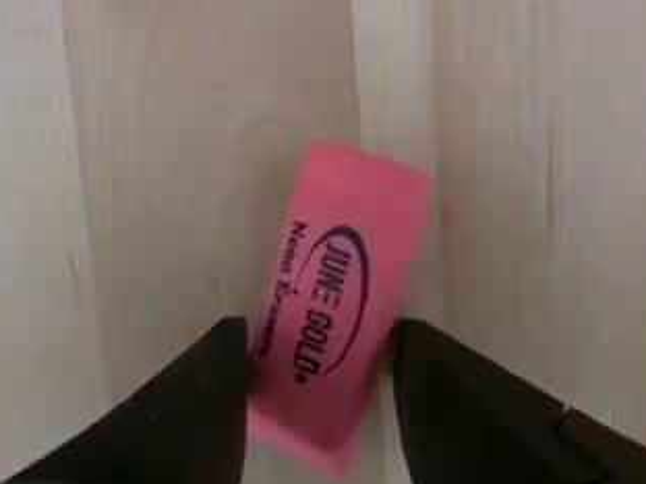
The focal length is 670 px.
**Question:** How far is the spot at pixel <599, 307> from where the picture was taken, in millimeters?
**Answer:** 98

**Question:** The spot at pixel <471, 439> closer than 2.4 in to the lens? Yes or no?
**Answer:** No.

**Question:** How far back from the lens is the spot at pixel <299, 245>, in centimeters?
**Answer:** 9.4

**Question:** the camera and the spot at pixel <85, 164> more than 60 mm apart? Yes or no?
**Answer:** Yes.

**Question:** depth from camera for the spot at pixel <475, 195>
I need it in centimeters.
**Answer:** 9.6

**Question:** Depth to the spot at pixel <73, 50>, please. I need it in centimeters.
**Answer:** 9.6

